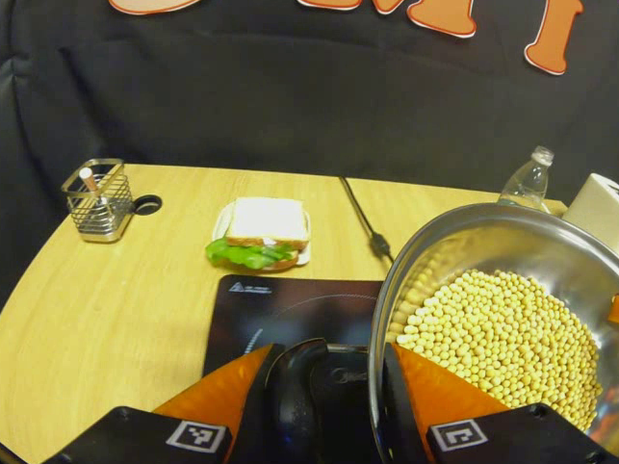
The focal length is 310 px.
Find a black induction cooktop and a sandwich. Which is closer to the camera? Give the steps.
Black induction cooktop: at (270, 311), depth ≈ 28.6 cm
Sandwich: at (262, 244), depth ≈ 37.2 cm
Comparison: 28.6 < 37.2
Answer: black induction cooktop
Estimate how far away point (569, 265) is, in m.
0.220
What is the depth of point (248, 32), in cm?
43.1
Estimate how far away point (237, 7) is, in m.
0.395
